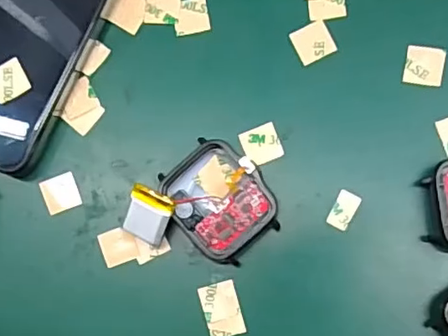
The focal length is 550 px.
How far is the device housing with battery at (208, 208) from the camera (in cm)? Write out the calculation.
Edges: (198, 140), (278, 228)
Actual span ≈ 4.9 cm
Apparent span = √((278 - 198)² + (228 - 140)²) = 119 px
Depth = focal length · actual span / apparent span = 550 · 4.9 / 119 = 22.6 cm
